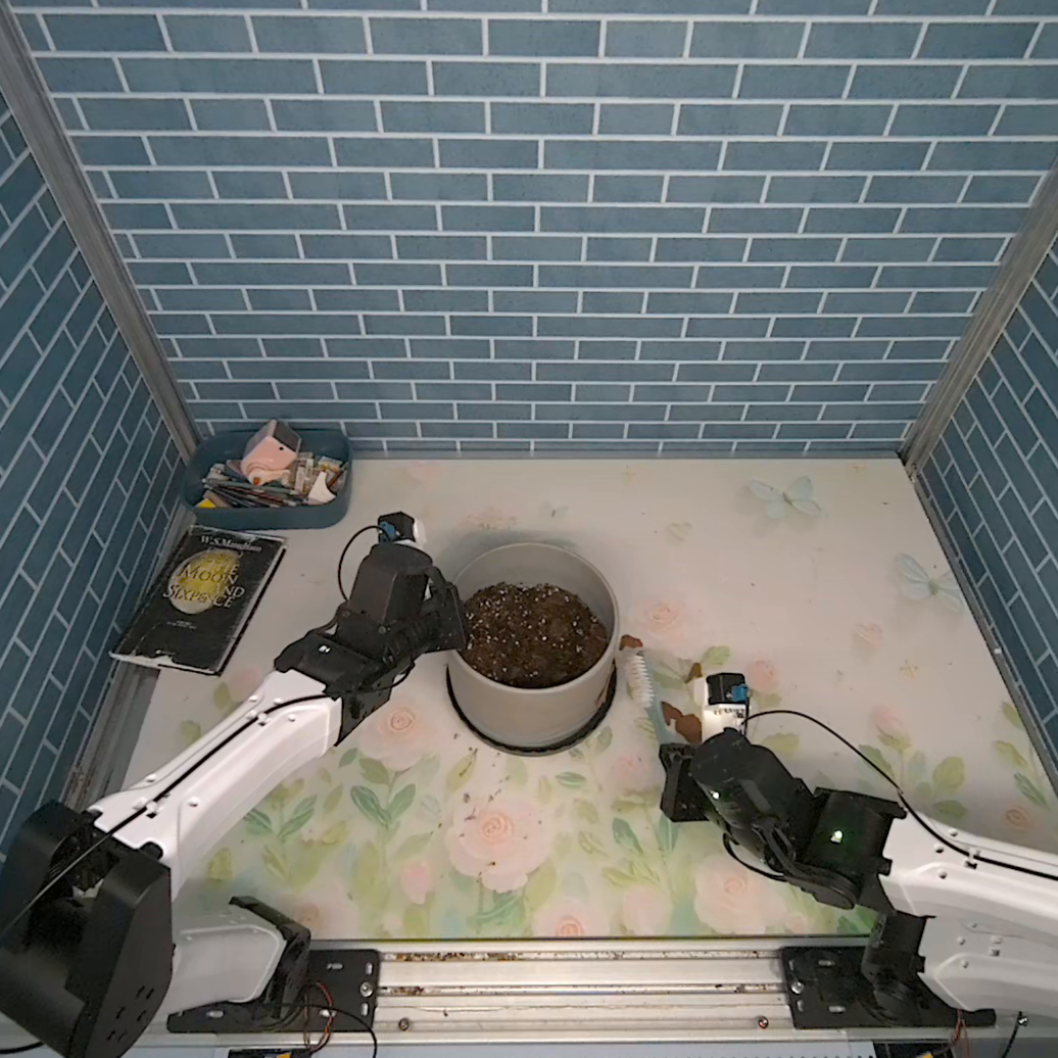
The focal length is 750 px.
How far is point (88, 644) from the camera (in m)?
0.966
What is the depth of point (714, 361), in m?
1.125
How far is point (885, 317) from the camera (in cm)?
106.9
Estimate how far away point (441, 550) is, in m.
1.113
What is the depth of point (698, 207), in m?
0.948
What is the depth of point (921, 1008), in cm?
66.5
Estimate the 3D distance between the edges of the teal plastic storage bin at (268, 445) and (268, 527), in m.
0.125
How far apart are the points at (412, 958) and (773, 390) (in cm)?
91.5
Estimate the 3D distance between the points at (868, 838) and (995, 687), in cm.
53.3
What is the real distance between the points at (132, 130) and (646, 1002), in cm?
110.2
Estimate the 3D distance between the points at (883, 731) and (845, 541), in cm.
30.5
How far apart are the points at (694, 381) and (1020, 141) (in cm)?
48.3
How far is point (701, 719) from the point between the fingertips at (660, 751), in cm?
10.3
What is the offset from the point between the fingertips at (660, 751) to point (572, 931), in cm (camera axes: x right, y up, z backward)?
-10.0, -17.6, 4.7
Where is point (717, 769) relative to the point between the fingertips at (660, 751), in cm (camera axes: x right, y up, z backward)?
1.3, 4.6, 20.3
